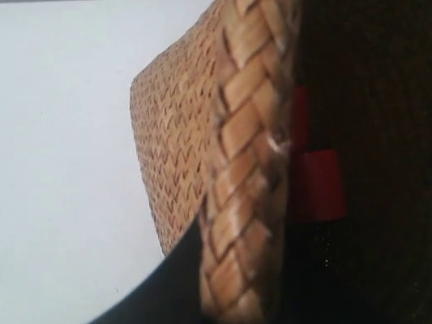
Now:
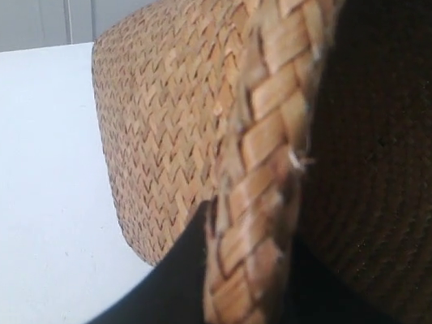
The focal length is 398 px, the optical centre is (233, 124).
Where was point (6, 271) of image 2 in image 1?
[45, 299]
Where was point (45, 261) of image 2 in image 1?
[83, 292]
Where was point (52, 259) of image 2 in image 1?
[89, 290]
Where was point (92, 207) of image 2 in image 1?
[131, 229]
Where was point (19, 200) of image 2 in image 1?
[57, 212]
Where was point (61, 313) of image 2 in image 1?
out of view
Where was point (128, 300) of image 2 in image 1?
on the gripper
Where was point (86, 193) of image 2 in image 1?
[125, 210]
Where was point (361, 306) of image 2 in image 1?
on the gripper
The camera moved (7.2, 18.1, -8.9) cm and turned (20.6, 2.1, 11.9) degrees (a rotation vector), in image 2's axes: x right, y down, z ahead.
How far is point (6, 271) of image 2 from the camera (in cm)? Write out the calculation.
Same point in image 1: (45, 299)
Lens distortion: small
Corrected for the turn = (45, 299) rotated by (-20.6, -2.1, -11.9) degrees = (37, 574)
Shift in y = 574 - 271 = 303 px
Pixels from centre = 574 - 124 = 450 px
Depth = (focal length * move down - pixels from centre * move ahead) / shift = (398 * 18.1 - 450 * (-8.9)) / 303 = (7203.8 - (-4005)) / 303 = 11208.8 / 303 = 37.0 cm
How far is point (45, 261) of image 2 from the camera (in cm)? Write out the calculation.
Same point in image 1: (83, 292)
Lens distortion: small
Corrected for the turn = (83, 292) rotated by (-20.6, -2.1, -11.9) degrees = (87, 548)
Shift in y = 548 - 261 = 287 px
Pixels from centre = 548 - 124 = 424 px
Depth = (focal length * move down - pixels from centre * move ahead) / shift = (398 * 18.1 - 424 * (-8.9)) / 287 = (7203.8 - (-3773.6)) / 287 = 10977.4 / 287 = 38.2 cm
